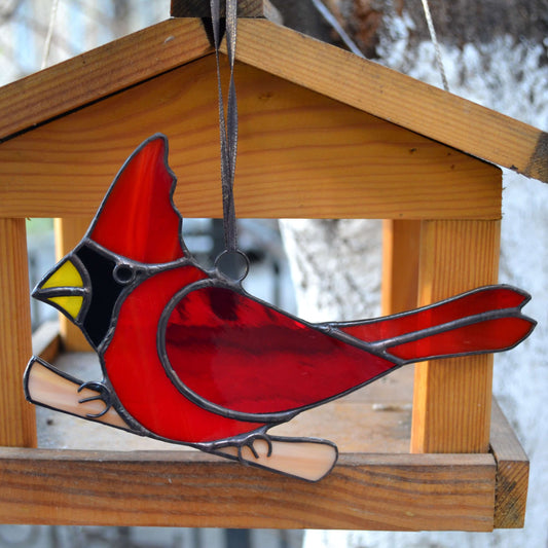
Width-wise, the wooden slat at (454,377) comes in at 3.0cm.
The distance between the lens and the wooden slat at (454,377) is 41.3cm.
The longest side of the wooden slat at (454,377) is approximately 9.0cm.
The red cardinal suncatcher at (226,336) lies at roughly 38.2cm from the camera.
